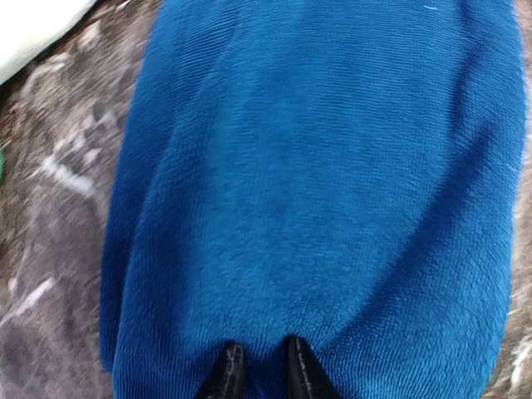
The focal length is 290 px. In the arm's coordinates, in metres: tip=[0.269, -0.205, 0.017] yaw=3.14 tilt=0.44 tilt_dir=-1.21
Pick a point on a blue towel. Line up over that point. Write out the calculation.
Blue towel: pixel (320, 162)
Spot straight below the gripper: (265, 351)
Gap right in the picture ≈ 0.019 m
Gap up in the picture ≈ 0.065 m
Picture right, in the arm's axes = (cos(yaw), sin(yaw)) = (cos(3.14), sin(3.14)) = (-1.000, 0.002)
Picture up, in the arm's axes = (-sin(yaw), cos(yaw)) = (-0.002, -1.000)
Move = gap right · picture right + gap up · picture up = 0.019 · (-1.000, 0.002) + 0.065 · (-0.002, -1.000) = (-0.019, -0.065) m
New position = tip + move = (0.269, -0.205) + (-0.019, -0.065) = (0.250, -0.270) m
Distance to move = √((-0.019)² + (-0.065)²) = 0.068 m
Lined up to begin with (within 0.02 m)? 0.068 ≥ 0.02, so no
